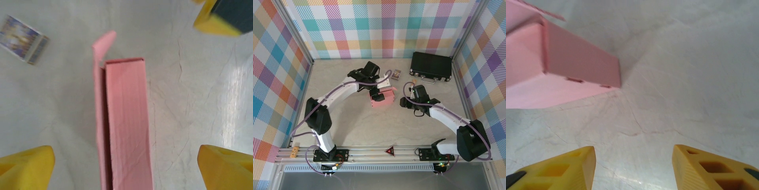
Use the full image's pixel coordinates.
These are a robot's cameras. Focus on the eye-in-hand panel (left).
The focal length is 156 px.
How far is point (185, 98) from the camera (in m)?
0.243
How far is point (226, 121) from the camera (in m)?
0.231
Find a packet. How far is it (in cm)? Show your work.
Position in the image: (24, 39)
Endpoints: (12, 53), (29, 25)
Apparent size = √((29 − 12)² + (53 − 25)²) = 33 px
Actual size ≈ 5.9 cm
Depth = focal length × actual size / apparent size = 156 × 5.9 / 33 = 27.9 cm
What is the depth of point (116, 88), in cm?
15.3
